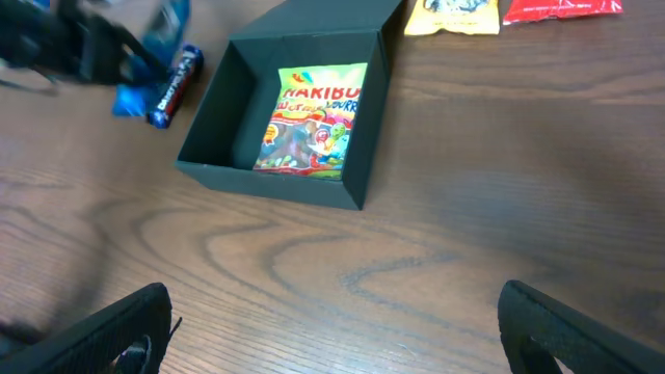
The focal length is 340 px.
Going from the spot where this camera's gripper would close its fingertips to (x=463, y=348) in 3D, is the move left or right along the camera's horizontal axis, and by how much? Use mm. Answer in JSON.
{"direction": "right", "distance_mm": 117}

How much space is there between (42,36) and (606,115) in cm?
54.5

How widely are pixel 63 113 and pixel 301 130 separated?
19.72 inches

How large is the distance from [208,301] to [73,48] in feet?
0.966

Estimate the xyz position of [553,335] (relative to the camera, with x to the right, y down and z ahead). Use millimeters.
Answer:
(47, 31, 70)

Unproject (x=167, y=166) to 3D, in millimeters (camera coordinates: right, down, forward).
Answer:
(-231, -27, 480)

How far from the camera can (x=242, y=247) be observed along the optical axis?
0.392 meters

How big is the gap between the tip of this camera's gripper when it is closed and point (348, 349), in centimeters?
25.2

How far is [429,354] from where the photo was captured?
295mm

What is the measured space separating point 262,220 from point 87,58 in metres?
0.239

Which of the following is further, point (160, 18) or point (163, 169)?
point (163, 169)

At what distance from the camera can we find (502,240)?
1.034ft

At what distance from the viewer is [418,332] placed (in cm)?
30.5

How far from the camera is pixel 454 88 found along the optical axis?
1.299ft

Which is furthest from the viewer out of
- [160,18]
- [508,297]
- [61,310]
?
[61,310]

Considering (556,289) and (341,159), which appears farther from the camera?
(341,159)

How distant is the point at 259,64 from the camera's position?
1.495ft

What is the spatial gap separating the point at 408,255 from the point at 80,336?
0.985ft

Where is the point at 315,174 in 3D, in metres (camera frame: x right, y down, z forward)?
(-0.015, -0.013, 0.371)

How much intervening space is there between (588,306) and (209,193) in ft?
1.359

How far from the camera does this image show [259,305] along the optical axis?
0.358 m

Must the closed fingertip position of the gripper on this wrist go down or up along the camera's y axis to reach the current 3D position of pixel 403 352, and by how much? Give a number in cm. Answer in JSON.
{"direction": "down", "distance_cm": 11.6}

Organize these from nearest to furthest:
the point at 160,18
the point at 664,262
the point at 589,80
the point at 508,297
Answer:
the point at 508,297, the point at 664,262, the point at 589,80, the point at 160,18

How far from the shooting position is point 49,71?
1.080 ft

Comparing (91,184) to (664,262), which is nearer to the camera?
(664,262)

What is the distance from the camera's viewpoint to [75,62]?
0.334m

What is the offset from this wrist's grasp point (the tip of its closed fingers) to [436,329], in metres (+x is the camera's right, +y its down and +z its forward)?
(0.097, 0.095, 0.207)
